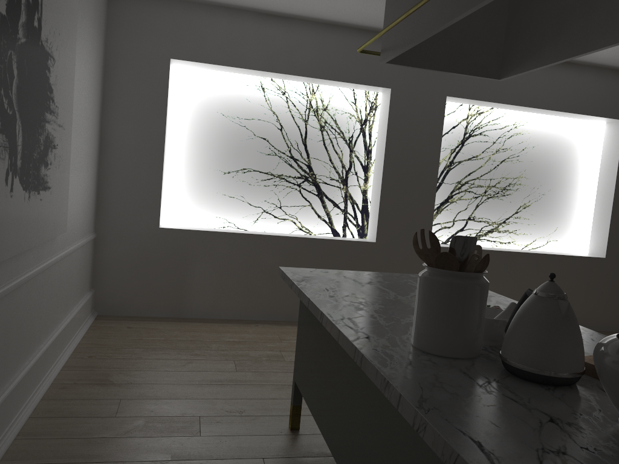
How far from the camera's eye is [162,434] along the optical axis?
2273 mm

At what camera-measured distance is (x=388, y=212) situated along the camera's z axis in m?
4.45

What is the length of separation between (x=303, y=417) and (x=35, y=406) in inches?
47.9

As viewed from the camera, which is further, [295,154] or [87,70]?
[295,154]

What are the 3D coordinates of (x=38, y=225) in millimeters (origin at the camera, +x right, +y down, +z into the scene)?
(-1161, -30, 2295)

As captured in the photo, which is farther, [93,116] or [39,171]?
[93,116]

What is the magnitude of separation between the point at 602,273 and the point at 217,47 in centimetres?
395

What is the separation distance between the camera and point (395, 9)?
1496mm

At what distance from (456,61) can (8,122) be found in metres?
1.50

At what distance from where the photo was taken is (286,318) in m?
4.36

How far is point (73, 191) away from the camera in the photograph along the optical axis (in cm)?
313

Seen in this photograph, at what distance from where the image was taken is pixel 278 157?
4.62 metres

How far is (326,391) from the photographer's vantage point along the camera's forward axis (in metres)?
1.88

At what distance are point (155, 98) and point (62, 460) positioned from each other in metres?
2.70

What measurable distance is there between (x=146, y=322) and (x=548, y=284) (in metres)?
3.30

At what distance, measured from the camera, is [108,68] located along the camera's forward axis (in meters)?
3.88

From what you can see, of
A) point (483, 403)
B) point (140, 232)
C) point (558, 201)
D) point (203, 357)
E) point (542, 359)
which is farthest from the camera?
point (558, 201)

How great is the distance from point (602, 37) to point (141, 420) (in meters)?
2.23

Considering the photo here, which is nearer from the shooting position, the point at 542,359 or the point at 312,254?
the point at 542,359

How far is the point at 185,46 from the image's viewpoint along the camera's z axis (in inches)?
157

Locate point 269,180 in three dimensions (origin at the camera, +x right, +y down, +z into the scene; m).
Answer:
(-0.35, -0.45, 4.62)

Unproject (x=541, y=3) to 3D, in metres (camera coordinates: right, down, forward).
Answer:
(0.64, -0.63, 1.48)

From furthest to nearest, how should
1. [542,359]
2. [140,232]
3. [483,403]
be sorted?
[140,232] > [542,359] > [483,403]
